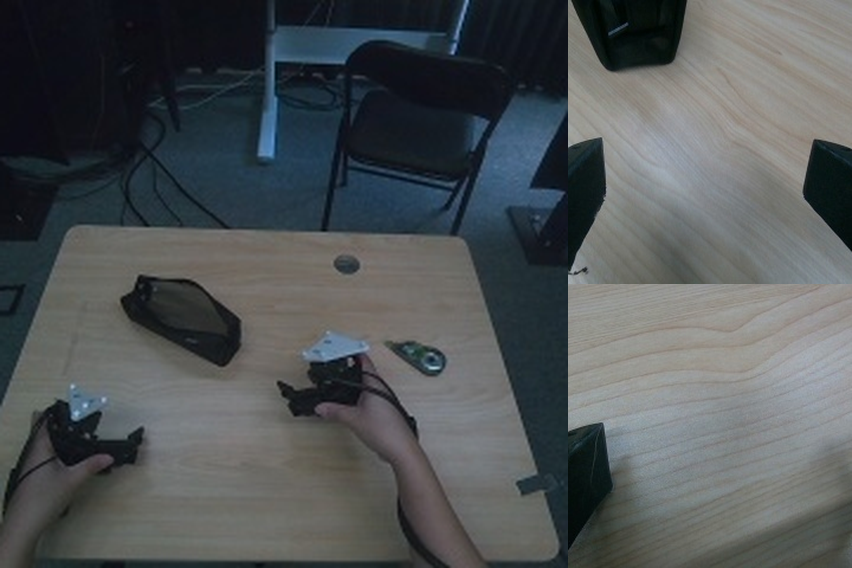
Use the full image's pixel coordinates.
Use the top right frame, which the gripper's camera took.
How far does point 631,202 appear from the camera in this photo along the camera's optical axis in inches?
5.55

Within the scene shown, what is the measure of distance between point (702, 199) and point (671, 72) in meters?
0.106

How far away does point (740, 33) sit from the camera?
244 millimetres

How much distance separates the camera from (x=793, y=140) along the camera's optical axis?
7.28 inches

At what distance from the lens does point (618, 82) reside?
188mm

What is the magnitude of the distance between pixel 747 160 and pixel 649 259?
0.275ft

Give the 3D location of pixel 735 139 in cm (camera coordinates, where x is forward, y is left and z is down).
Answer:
(17.7, -1.6, -0.2)

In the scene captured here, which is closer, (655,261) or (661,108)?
(655,261)

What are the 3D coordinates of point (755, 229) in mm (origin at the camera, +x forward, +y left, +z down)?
(146, -25, 48)

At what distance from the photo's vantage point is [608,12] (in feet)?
0.502

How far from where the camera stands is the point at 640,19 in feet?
0.538

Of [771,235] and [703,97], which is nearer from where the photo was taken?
[771,235]

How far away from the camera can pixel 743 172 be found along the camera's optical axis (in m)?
0.164

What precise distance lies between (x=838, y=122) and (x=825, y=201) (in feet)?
0.419

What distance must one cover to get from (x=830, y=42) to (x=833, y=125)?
0.338 ft

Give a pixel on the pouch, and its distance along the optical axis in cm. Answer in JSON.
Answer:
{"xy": [632, 31], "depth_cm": 16.9}

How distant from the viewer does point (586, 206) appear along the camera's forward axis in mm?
77

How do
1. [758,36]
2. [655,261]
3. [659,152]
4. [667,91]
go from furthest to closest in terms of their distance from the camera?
[758,36] > [667,91] > [659,152] > [655,261]
